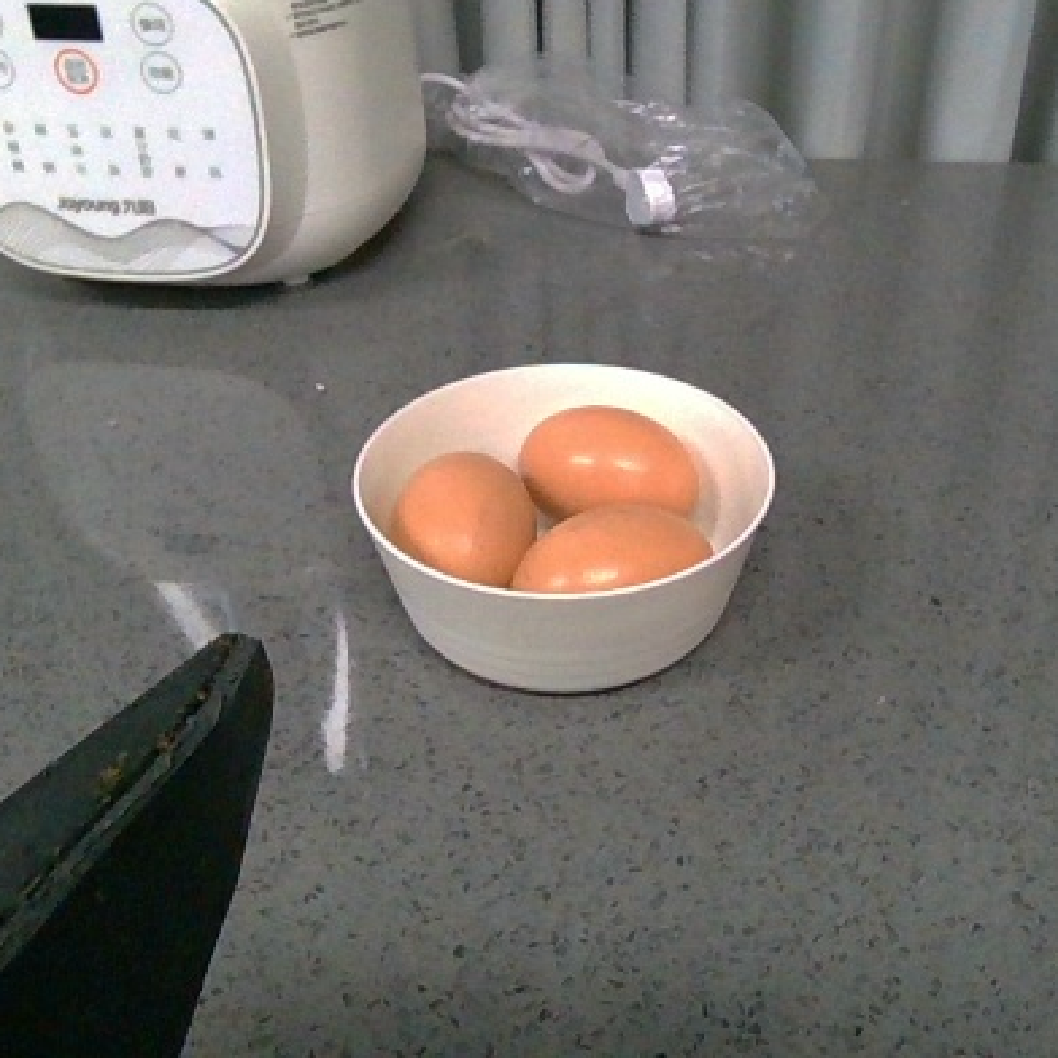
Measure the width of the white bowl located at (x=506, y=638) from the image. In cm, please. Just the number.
10.6
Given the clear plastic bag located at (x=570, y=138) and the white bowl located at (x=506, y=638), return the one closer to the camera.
white bowl
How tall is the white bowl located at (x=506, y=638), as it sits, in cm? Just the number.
4.5
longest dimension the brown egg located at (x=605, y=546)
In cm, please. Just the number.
4.7
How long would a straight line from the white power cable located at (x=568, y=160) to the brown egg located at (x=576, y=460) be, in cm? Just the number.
36.1
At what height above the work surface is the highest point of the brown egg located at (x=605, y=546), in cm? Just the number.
4.4
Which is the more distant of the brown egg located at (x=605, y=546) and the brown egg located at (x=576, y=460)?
brown egg located at (x=576, y=460)
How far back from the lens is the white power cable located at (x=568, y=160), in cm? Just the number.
64.1
